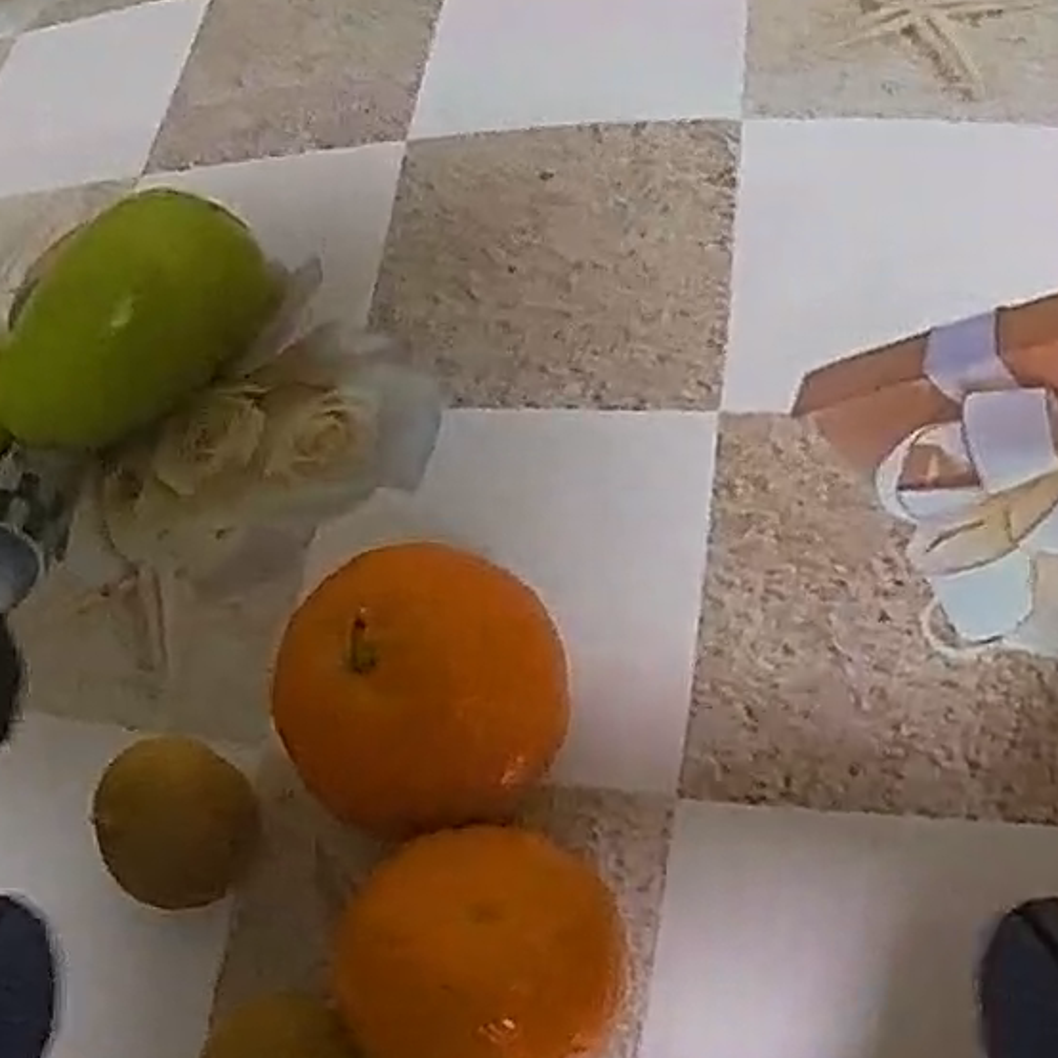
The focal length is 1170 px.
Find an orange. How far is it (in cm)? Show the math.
Position in the image: (476, 953)
Edges: (331, 969), (623, 969)
Apparent size = 623 − 331 = 292 px
Real size ≈ 3.5 cm
Distance = focal length × real size ÷ apparent size = 1170 × 3.5 ÷ 292 = 14.0 cm
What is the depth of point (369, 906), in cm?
13.7
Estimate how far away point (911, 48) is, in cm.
19.4
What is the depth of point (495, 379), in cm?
19.3
